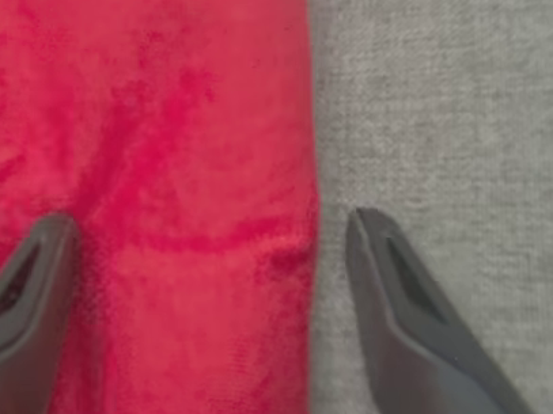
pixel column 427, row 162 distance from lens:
3.9 in
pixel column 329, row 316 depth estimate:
3.6 in
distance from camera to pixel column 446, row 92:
4.1 in
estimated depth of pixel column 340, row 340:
3.6 in
